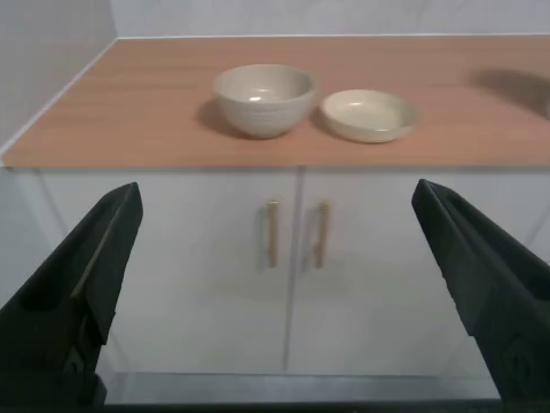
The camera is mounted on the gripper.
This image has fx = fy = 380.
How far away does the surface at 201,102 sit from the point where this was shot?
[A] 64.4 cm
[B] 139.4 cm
A
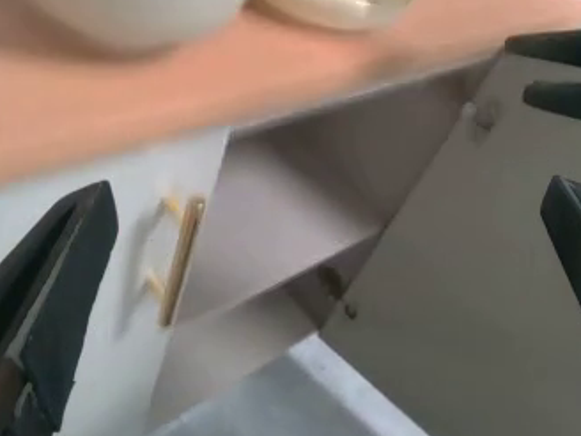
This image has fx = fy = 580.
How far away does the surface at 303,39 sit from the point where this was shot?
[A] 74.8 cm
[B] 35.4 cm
B
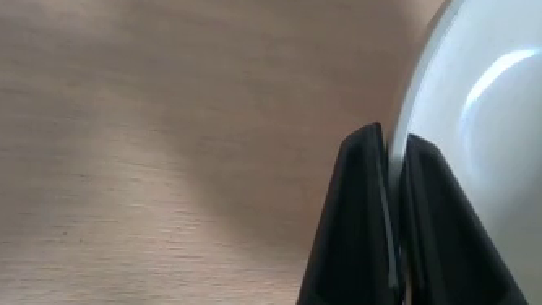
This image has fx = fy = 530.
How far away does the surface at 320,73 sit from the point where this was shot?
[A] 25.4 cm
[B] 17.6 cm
B
